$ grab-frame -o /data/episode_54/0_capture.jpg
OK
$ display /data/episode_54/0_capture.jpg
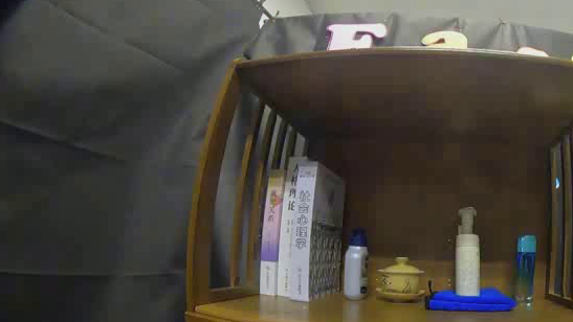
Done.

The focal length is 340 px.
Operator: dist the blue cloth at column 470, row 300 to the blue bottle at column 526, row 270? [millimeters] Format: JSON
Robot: {"answer_mm": 147}
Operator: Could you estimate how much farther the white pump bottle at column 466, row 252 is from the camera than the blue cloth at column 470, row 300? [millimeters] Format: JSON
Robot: {"answer_mm": 96}
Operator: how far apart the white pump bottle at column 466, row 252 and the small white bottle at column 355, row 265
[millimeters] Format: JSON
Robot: {"answer_mm": 196}
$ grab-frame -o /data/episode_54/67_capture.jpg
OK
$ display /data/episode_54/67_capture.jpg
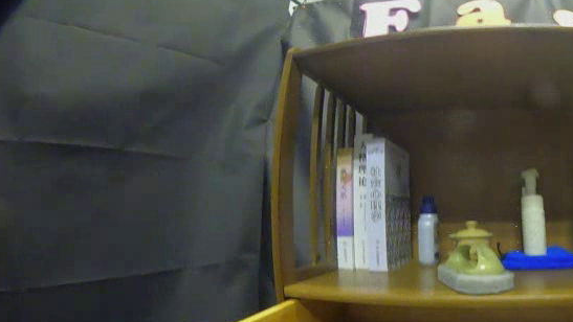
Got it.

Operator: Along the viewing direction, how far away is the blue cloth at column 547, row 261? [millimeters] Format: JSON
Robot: {"answer_mm": 388}
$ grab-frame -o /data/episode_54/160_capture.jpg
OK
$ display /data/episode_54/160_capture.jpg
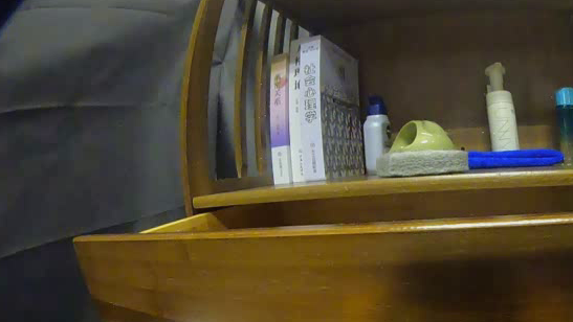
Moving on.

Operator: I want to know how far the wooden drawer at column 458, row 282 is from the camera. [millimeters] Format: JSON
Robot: {"answer_mm": 107}
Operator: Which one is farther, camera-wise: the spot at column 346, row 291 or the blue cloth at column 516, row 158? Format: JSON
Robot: {"answer": "blue cloth at column 516, row 158"}
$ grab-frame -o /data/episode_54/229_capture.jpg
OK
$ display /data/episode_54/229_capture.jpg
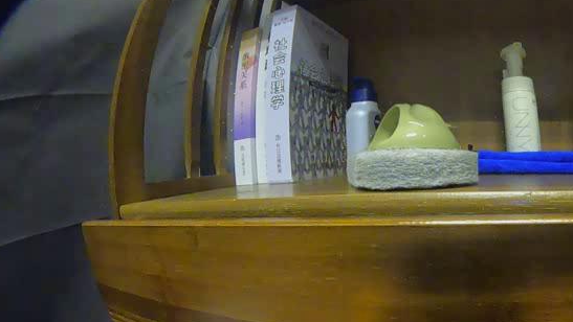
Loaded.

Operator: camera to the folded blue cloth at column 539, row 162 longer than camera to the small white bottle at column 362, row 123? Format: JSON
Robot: {"answer": false}
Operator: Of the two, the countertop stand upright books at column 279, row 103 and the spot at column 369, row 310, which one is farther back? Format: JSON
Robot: {"answer": "countertop stand upright books at column 279, row 103"}
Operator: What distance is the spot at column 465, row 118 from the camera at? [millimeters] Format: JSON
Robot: {"answer_mm": 452}
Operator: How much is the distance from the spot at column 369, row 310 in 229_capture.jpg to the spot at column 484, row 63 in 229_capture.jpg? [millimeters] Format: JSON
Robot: {"answer_mm": 468}
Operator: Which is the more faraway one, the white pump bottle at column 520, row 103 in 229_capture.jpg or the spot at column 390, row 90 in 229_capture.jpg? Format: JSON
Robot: {"answer": "spot at column 390, row 90 in 229_capture.jpg"}
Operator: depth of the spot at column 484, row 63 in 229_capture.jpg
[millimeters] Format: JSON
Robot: {"answer_mm": 441}
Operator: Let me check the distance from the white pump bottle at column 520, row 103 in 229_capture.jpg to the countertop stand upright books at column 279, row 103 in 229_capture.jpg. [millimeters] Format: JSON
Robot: {"answer_mm": 284}
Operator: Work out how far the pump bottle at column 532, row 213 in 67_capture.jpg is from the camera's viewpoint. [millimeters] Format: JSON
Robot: {"answer_mm": 478}
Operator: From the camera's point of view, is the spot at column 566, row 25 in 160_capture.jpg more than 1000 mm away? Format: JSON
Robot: {"answer": false}
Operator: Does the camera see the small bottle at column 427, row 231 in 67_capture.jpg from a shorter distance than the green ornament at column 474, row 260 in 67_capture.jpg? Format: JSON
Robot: {"answer": false}
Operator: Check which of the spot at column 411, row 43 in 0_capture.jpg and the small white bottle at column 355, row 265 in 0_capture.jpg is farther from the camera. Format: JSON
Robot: {"answer": "spot at column 411, row 43 in 0_capture.jpg"}
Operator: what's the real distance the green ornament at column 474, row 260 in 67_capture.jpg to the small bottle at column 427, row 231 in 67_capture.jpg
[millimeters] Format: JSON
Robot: {"answer_mm": 200}
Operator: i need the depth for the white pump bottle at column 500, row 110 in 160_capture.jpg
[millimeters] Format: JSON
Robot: {"answer_mm": 449}
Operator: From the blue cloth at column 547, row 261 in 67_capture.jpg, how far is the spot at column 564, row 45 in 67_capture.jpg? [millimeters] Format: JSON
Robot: {"answer_mm": 392}
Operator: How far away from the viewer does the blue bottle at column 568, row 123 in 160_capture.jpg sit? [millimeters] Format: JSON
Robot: {"answer_mm": 389}
